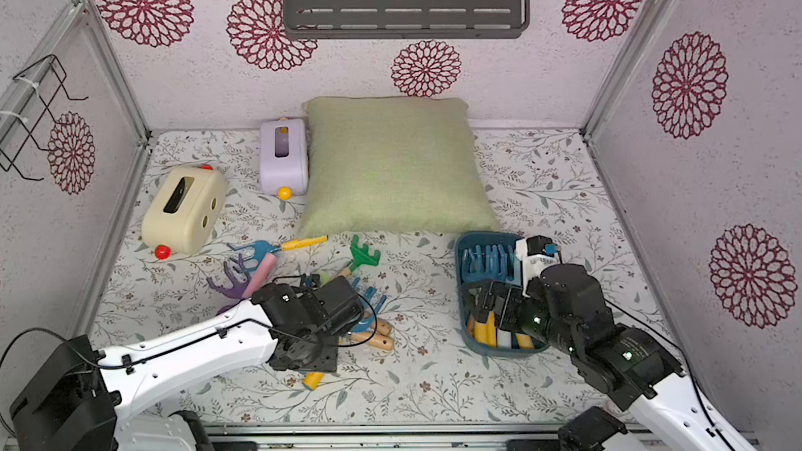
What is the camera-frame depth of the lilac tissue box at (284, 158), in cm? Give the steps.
Edges: (260, 158), (307, 158)
Real size ≈ 10.8 cm
Apparent size = 307 − 260 = 47 px
Focal length ≈ 470 px
Distance = focal length × real size ÷ apparent size = 470 × 10.8 ÷ 47 = 108.0 cm
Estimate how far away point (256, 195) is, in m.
1.11
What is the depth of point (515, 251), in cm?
73.3
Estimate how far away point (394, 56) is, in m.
1.12
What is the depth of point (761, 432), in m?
0.78
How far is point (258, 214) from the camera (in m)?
1.08
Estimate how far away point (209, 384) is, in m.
0.84
